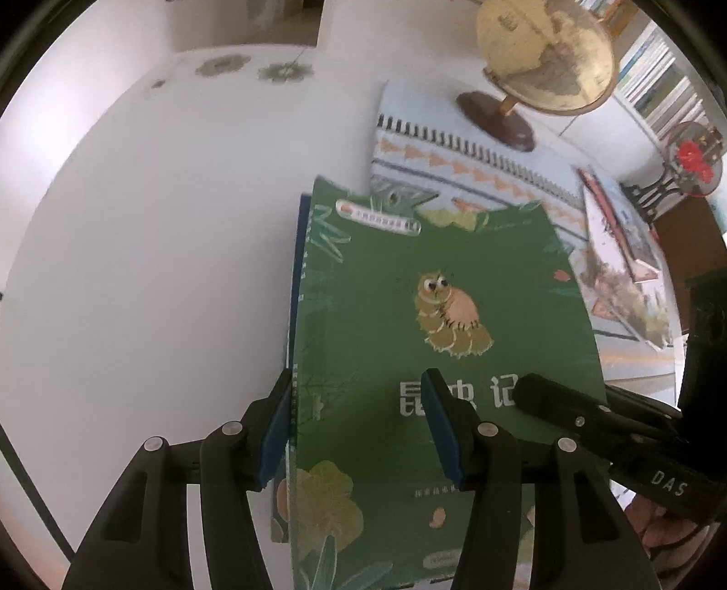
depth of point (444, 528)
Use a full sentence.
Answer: The range from the camera to point (444, 528) is 8.9 cm.
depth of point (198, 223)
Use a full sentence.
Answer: The range from the camera to point (198, 223) is 18.7 cm.
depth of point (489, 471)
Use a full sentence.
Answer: The range from the camera to point (489, 471) is 5.4 cm.
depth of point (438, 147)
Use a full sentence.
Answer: The range from the camera to point (438, 147) is 27.1 cm.
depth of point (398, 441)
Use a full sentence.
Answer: The range from the camera to point (398, 441) is 11.1 cm.
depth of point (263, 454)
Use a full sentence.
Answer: The range from the camera to point (263, 454) is 6.7 cm.
